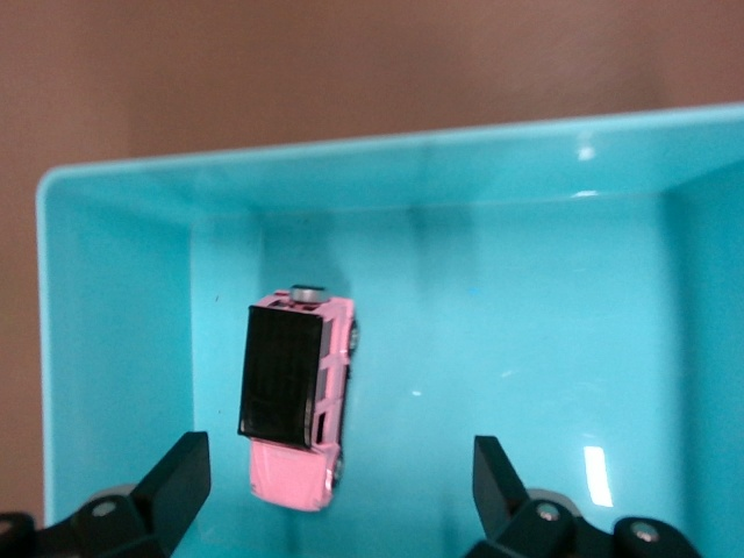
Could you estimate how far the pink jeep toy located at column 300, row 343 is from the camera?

21.6 cm.

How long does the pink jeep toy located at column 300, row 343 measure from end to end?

11.7 cm.

